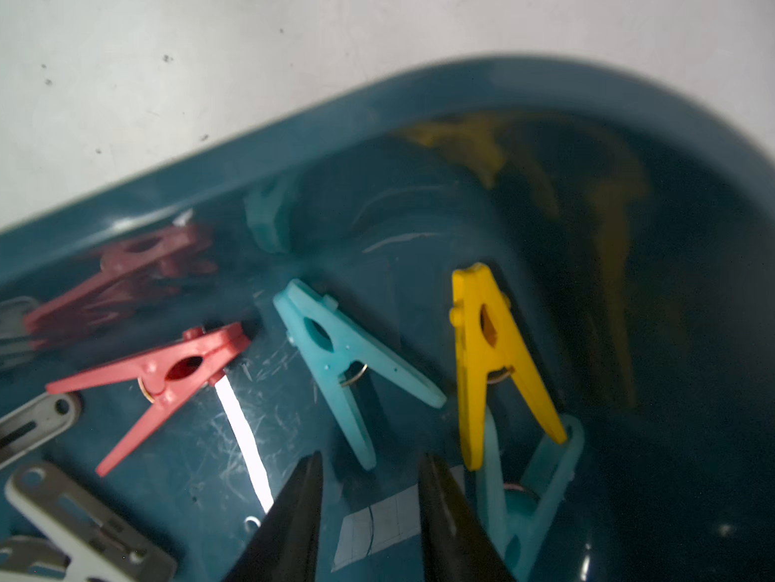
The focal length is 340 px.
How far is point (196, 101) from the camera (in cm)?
9.9
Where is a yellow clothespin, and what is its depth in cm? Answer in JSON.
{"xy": [491, 348], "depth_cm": 9.8}
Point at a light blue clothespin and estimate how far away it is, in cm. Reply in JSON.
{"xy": [514, 514], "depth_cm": 10.3}
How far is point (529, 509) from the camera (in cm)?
10.2
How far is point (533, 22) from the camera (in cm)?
10.1
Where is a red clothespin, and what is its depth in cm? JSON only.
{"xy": [172, 371], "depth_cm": 9.8}
